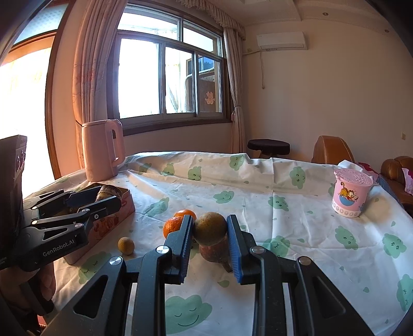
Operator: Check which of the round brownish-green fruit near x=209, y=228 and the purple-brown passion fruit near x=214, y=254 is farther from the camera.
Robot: the purple-brown passion fruit
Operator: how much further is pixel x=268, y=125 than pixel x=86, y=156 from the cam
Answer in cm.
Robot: around 186.3 centimeters
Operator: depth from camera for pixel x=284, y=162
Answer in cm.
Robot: around 40.5 centimeters
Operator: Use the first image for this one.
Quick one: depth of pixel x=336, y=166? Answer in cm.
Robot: around 36.2 centimeters
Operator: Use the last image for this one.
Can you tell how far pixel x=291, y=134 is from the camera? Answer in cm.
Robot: around 211.1 centimeters
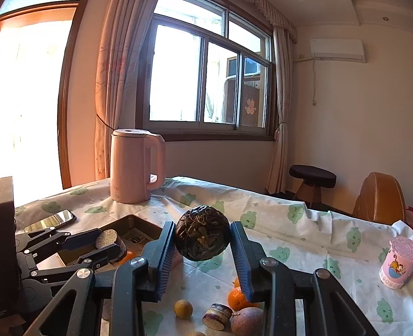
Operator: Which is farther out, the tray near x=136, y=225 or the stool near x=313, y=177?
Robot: the stool
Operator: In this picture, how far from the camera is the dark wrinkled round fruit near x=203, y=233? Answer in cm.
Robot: around 9.5 centimeters
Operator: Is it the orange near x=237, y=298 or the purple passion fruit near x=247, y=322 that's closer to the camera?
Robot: the purple passion fruit
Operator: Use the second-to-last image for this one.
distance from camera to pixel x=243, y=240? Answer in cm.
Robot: around 8.6 centimeters
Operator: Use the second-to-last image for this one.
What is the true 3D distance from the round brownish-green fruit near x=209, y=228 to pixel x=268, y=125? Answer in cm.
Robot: around 255.5 centimeters
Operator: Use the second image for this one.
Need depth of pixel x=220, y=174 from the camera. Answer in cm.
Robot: around 184.2 centimeters
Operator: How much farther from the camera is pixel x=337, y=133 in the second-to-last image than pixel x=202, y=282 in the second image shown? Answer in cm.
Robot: 137.5 centimeters
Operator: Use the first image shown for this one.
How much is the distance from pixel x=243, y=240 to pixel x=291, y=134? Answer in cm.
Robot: around 247.8 centimeters
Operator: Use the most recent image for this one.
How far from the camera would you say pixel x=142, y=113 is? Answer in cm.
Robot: around 121.2 centimeters
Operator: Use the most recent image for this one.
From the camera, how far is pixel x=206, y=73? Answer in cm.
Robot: around 154.3 centimeters
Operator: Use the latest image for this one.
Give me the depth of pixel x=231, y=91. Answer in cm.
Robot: around 187.6 centimeters
